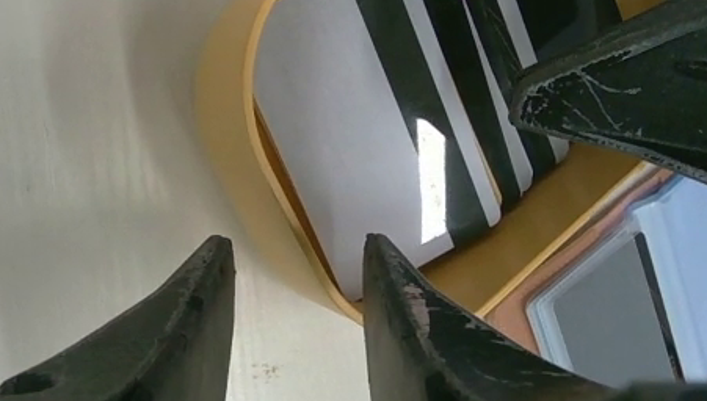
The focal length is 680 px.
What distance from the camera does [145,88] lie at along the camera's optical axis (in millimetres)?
172

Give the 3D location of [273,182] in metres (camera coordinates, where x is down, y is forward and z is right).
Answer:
(-0.004, 0.145, -0.017)

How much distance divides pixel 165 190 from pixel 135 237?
0.048 ft

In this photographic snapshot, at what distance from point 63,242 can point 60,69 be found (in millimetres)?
43

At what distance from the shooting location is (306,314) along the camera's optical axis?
203mm

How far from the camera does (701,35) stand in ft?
0.454

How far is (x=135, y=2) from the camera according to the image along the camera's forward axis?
0.555 ft

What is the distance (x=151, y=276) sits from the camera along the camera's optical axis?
0.177 m

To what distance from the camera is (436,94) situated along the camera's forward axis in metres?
0.194

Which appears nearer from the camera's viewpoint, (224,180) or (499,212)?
(224,180)

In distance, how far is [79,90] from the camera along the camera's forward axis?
0.536 feet

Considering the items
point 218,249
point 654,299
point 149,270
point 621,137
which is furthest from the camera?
point 654,299

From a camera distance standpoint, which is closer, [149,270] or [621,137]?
[621,137]

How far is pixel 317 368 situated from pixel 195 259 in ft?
0.303

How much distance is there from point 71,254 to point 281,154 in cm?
5.9

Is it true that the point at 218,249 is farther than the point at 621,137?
No

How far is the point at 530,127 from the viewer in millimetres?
161

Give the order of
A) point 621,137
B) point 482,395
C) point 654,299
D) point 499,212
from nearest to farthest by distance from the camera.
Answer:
point 482,395
point 621,137
point 499,212
point 654,299

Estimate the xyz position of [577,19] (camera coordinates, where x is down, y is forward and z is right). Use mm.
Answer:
(-62, 235, 77)

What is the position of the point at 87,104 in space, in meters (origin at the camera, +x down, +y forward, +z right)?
(-0.024, 0.165, -0.067)

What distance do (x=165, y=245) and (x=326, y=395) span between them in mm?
70

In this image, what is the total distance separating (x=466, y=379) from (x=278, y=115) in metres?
0.116

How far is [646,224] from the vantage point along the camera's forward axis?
27.3 cm
